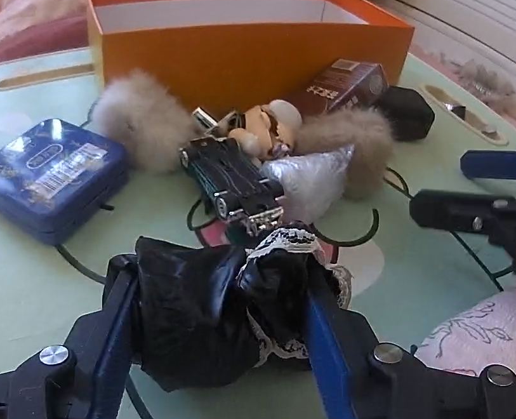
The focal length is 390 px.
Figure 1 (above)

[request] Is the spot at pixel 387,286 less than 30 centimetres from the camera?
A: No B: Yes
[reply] B
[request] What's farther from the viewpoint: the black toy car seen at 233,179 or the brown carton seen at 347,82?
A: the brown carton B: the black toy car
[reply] A
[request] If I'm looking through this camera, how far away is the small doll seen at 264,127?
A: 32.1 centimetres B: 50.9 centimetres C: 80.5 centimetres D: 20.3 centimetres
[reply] D
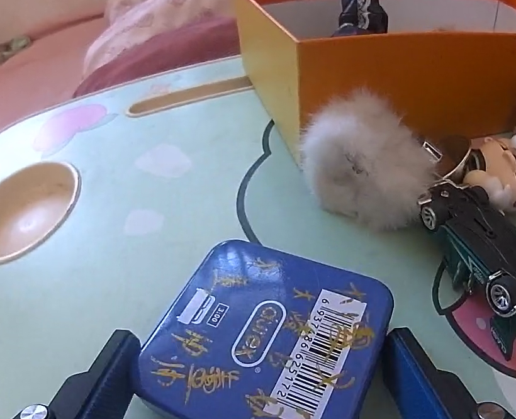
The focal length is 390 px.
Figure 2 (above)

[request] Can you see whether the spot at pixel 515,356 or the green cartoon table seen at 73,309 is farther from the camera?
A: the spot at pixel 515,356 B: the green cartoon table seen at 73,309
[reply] B
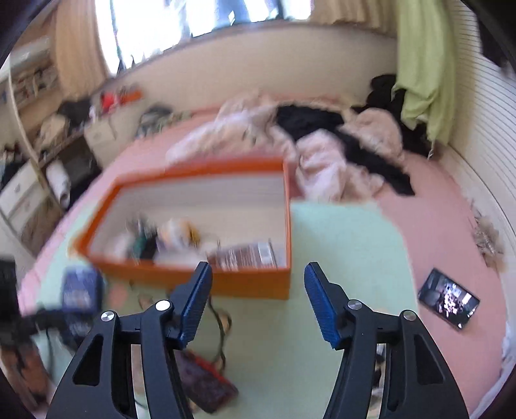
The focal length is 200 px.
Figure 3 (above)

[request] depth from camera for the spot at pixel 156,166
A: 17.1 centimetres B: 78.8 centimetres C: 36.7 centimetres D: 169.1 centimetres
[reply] B
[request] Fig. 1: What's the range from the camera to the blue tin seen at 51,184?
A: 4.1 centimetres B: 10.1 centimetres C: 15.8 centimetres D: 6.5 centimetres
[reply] C
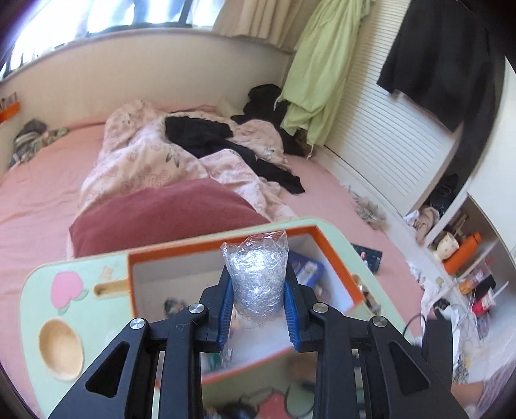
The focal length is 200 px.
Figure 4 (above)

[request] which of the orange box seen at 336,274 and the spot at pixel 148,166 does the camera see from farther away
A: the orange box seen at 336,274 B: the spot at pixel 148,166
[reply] B
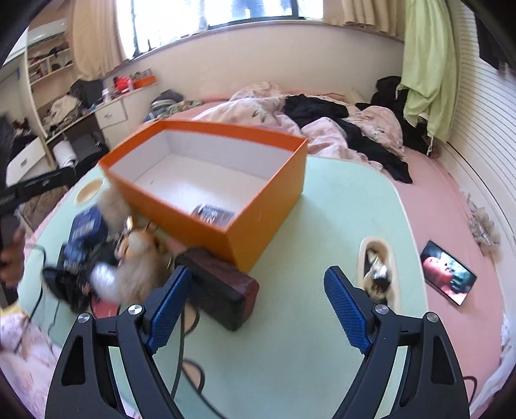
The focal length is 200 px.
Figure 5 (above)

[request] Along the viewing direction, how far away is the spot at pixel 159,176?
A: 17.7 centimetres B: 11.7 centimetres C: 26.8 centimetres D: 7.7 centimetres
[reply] C
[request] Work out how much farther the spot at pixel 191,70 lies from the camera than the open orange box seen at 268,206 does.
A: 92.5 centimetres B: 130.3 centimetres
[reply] A
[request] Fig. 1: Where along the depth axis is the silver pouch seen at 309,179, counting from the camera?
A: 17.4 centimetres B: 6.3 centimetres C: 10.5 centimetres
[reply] A
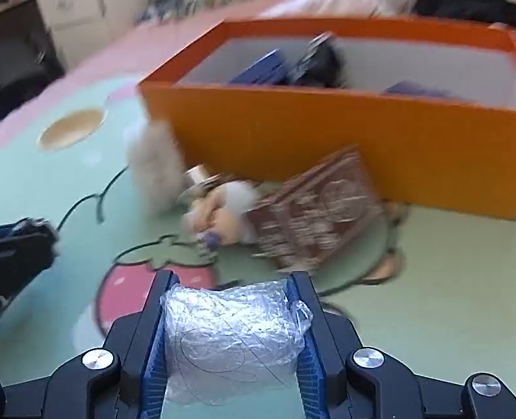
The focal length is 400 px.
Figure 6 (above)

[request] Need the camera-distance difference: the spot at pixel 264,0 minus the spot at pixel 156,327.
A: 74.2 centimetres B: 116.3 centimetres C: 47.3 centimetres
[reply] B
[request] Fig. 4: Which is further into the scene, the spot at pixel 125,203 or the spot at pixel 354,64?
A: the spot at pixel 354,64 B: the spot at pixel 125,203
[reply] A
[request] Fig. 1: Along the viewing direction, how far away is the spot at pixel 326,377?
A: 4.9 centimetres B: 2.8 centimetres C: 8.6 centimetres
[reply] C
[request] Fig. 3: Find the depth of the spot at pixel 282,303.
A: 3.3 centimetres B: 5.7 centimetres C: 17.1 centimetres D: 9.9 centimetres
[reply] C
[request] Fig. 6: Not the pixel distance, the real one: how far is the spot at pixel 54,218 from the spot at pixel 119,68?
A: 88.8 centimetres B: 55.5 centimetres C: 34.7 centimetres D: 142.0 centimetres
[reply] A
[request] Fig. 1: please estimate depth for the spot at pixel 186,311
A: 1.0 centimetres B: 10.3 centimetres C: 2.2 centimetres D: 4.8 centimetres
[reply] B
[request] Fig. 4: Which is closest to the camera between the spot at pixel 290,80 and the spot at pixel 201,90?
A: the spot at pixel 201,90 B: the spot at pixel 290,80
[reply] B
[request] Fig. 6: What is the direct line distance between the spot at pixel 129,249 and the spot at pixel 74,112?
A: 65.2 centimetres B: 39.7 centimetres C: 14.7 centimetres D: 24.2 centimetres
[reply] D
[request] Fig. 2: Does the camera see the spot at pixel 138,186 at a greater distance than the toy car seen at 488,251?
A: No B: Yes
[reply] B
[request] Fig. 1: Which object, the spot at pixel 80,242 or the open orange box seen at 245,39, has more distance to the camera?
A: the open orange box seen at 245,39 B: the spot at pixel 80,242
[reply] A
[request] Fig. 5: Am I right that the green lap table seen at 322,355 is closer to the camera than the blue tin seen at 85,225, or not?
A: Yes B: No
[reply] A
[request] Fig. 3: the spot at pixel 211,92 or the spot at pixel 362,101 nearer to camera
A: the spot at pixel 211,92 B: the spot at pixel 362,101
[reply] B
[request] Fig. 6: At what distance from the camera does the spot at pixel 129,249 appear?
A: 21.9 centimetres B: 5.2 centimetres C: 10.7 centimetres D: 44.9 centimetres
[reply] A
